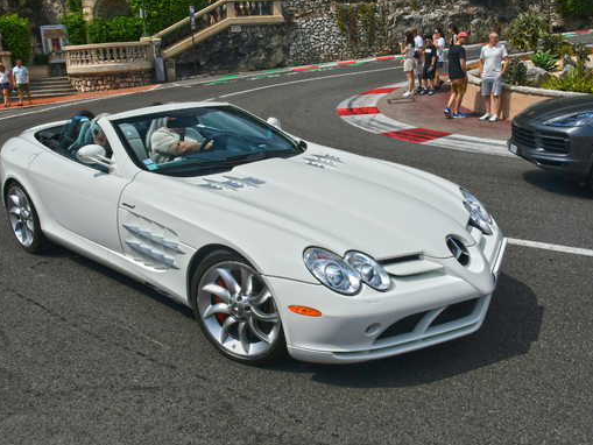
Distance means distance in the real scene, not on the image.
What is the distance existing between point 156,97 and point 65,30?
1494 cm

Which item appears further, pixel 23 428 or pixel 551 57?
pixel 551 57

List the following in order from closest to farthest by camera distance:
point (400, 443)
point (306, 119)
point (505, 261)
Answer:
point (400, 443) → point (505, 261) → point (306, 119)

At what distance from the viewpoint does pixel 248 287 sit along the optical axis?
3.36 meters

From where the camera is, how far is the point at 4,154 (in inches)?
225

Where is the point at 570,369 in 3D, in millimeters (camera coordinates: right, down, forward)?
(1560, 841, 3399)

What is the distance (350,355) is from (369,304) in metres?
0.32

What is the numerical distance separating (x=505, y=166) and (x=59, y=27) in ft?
111

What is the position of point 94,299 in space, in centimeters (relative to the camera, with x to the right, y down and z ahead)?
(-156, 60, 444)

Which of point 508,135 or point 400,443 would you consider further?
point 508,135

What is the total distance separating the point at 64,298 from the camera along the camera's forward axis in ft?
14.7

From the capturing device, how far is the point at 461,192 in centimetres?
443

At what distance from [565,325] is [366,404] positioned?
5.33ft

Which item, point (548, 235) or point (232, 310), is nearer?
point (232, 310)

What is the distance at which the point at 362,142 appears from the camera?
11259mm

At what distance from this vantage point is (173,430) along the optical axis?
9.62 feet

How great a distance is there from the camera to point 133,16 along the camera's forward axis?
3180 centimetres

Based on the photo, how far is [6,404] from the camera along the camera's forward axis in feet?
10.4

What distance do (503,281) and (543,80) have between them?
1086 cm

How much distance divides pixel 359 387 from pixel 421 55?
1564 centimetres

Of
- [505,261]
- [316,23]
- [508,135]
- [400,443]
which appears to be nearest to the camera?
[400,443]

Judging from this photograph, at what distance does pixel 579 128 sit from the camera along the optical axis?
22.3 feet

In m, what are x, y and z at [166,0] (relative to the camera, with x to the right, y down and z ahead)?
(-7.08, -12.03, 31.30)
